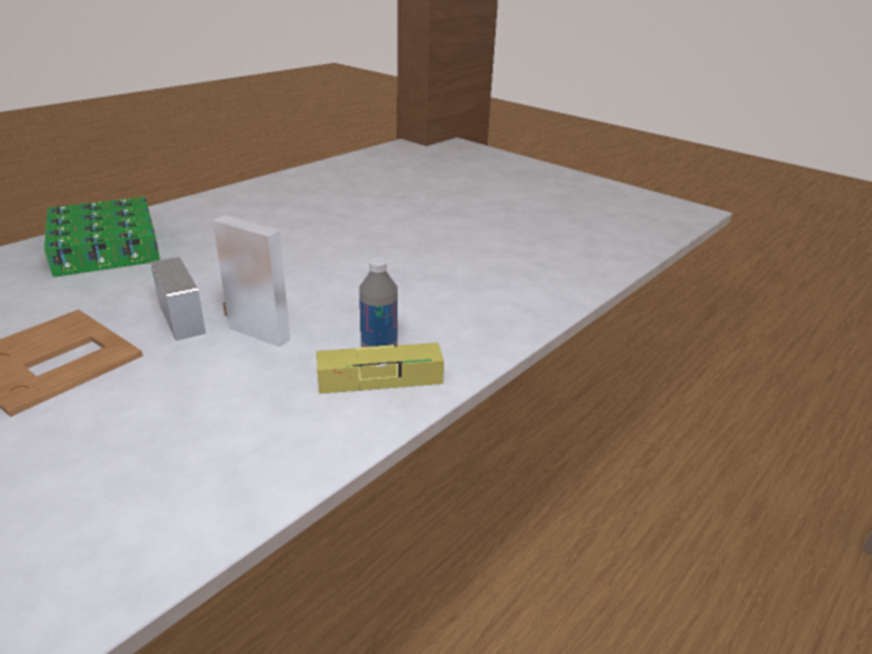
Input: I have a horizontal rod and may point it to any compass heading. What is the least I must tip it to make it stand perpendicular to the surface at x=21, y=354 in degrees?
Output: 90 degrees.
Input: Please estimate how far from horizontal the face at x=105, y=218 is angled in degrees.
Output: 0 degrees.
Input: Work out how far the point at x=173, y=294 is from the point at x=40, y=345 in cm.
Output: 23.7 cm.
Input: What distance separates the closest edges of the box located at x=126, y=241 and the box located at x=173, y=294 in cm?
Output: 18.9 cm.
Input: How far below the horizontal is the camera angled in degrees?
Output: 31 degrees.
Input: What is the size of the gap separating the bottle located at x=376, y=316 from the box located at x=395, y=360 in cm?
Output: 4.6 cm.
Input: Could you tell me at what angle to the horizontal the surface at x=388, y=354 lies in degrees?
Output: 0 degrees.
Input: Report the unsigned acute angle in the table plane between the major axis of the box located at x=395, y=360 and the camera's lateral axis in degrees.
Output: 10 degrees.
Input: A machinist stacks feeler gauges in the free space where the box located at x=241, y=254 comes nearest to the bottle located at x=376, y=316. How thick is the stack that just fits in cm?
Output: 12.4 cm.
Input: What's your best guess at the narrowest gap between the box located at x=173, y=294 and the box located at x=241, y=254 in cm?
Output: 4.0 cm.
